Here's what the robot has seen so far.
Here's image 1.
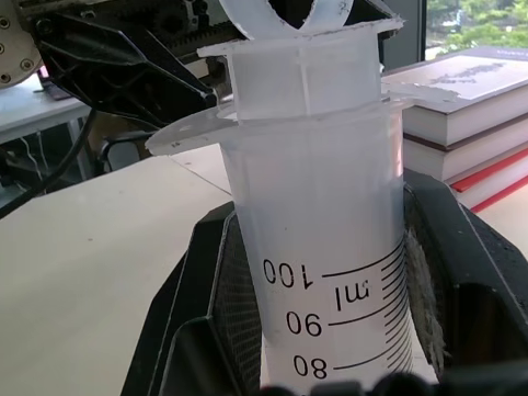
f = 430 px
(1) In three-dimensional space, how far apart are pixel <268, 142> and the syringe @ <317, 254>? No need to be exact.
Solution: About 2 cm apart.
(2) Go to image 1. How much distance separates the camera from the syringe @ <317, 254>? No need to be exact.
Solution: Roughly 8 cm from the viewpoint.
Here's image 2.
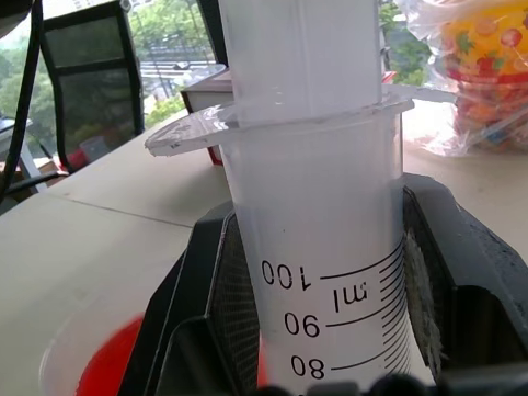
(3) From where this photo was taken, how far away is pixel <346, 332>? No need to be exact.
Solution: 8 cm, roughly.
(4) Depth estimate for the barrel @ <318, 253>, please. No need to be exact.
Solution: It's roughly 8 cm from the lens.
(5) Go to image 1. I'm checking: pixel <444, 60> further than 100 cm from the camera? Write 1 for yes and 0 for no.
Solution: 0
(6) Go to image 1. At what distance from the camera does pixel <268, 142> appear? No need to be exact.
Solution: About 7 cm from the camera.
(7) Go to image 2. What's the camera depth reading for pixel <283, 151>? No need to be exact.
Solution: 7 cm or so.
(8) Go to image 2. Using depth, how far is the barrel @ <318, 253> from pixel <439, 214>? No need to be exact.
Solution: approx 2 cm
